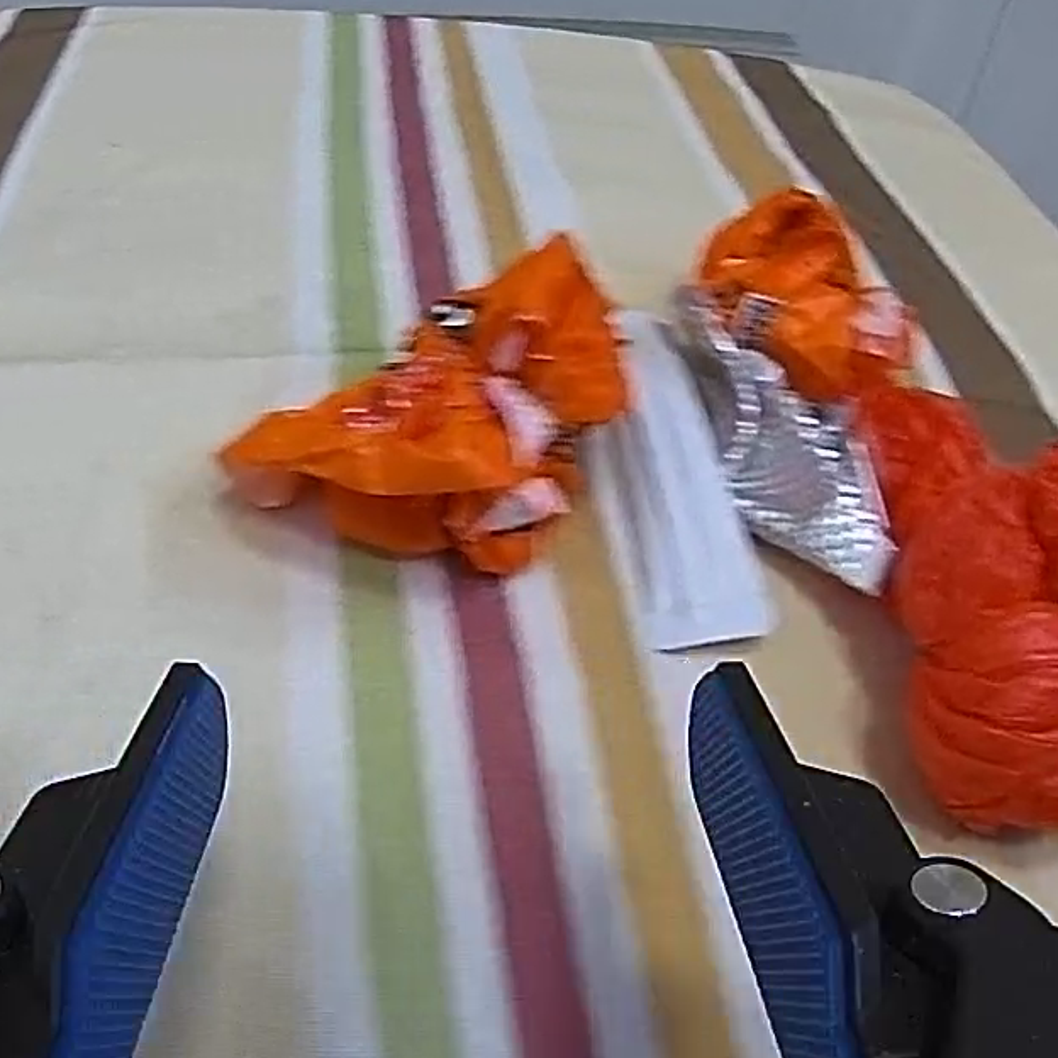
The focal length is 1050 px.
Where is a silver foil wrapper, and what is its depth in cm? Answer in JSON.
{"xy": [792, 462], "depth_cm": 20.5}
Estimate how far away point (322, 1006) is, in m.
0.14
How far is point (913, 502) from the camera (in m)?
0.19
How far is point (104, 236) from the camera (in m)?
0.26
